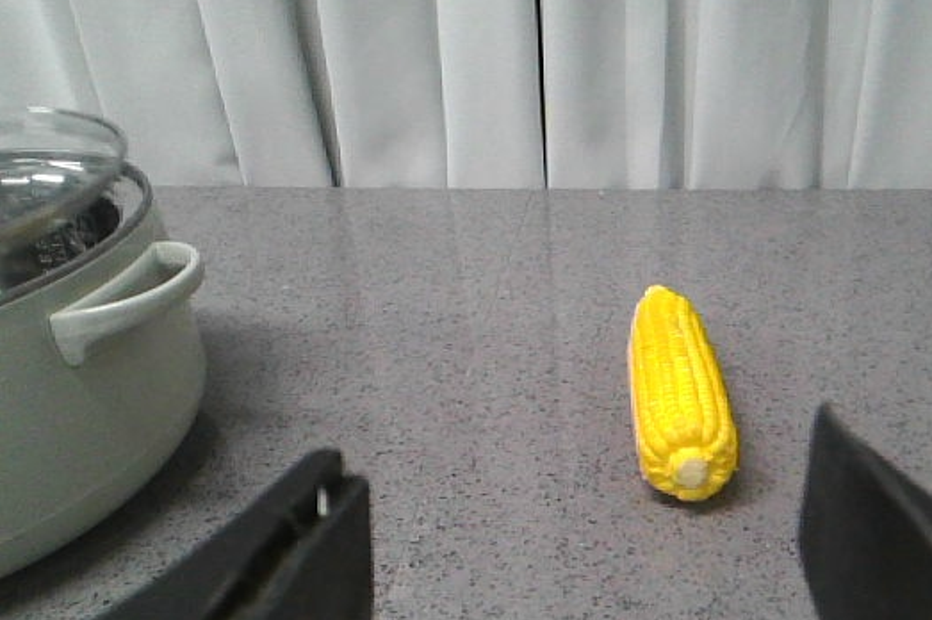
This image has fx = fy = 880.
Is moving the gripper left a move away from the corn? Yep
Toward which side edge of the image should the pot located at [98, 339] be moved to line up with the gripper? Right
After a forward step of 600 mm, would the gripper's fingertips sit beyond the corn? Yep
